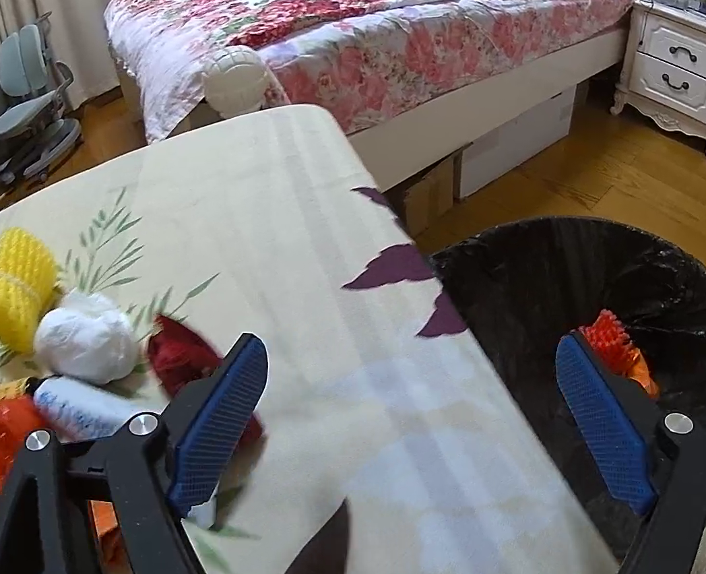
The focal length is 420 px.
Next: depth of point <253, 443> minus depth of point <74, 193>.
-0.145 metres.
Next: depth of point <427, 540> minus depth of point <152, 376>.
-0.053 metres.
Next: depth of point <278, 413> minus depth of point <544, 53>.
-0.775 metres.
